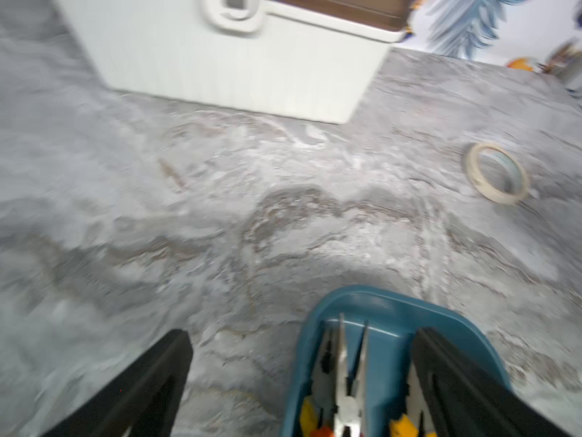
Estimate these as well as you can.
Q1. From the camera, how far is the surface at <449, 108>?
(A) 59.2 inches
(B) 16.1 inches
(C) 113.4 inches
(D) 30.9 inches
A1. B

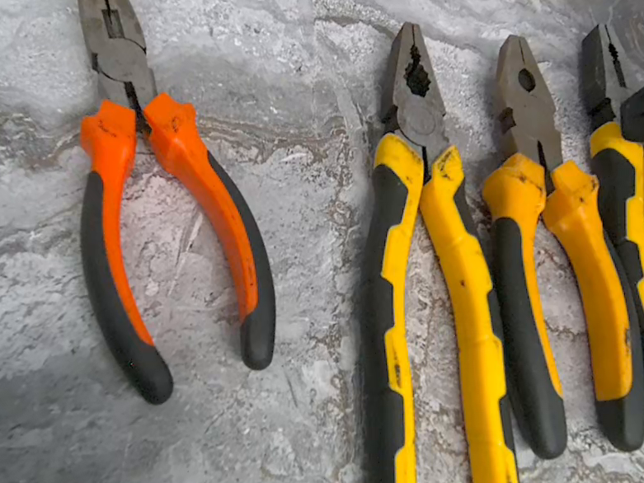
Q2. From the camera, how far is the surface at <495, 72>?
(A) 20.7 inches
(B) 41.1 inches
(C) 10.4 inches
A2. C

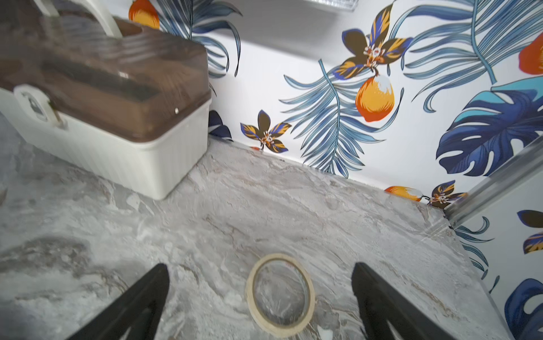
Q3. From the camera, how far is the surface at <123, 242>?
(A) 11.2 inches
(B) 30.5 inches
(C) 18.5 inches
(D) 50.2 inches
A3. A

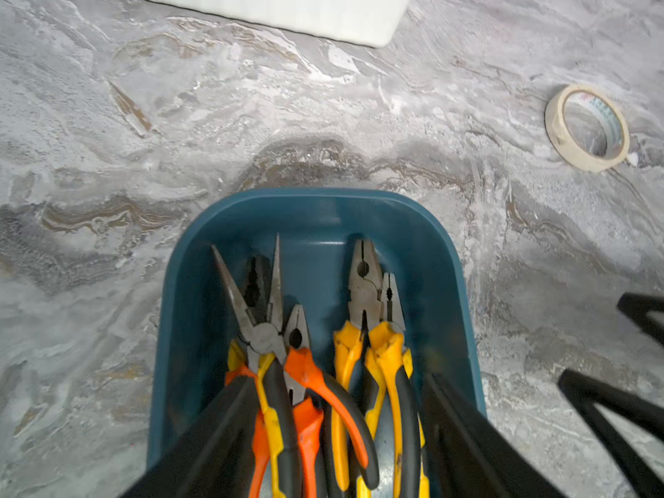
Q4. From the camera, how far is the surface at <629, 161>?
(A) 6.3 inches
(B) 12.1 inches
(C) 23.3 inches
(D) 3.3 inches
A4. B

